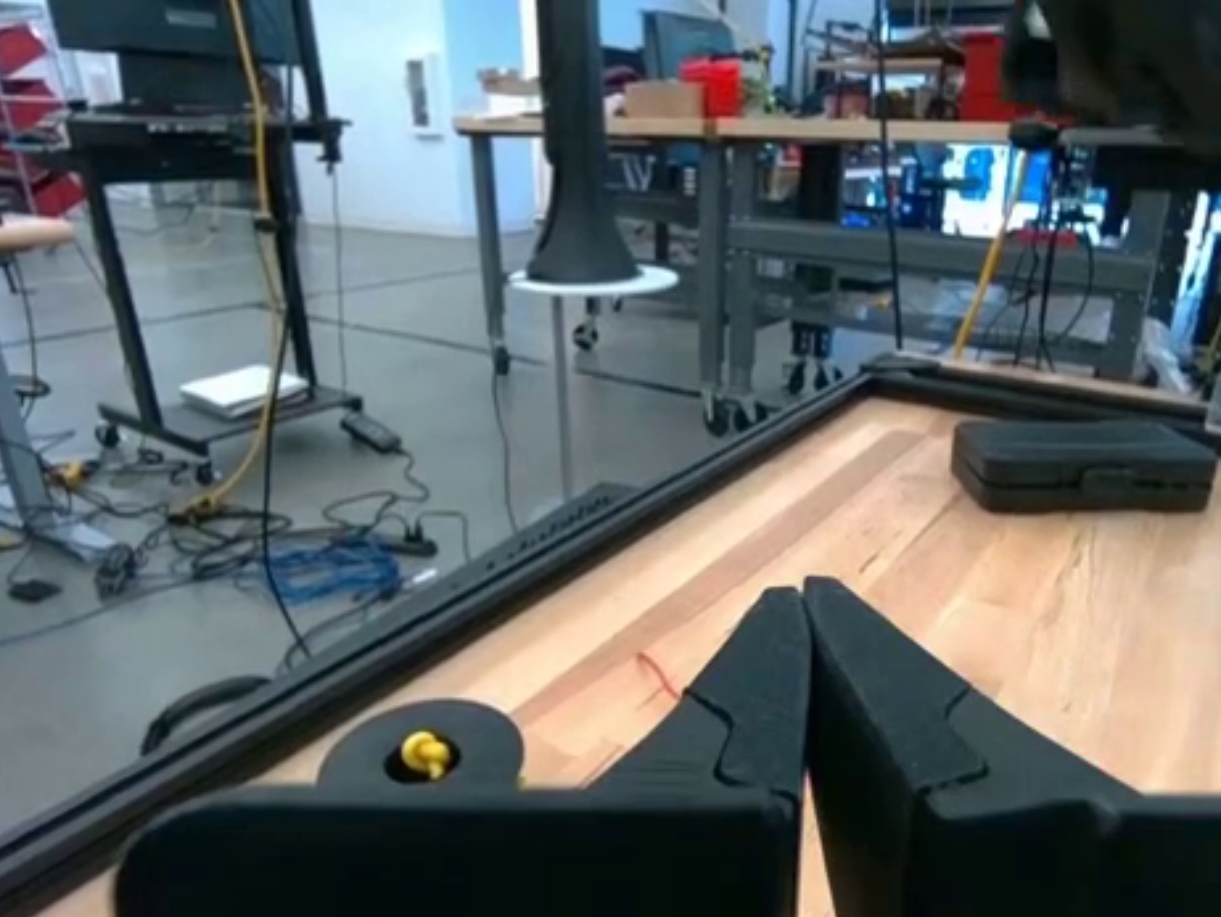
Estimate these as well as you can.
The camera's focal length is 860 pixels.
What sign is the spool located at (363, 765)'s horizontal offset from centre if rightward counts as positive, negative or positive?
negative

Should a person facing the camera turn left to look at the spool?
no

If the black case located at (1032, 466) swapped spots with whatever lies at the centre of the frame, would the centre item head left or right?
right

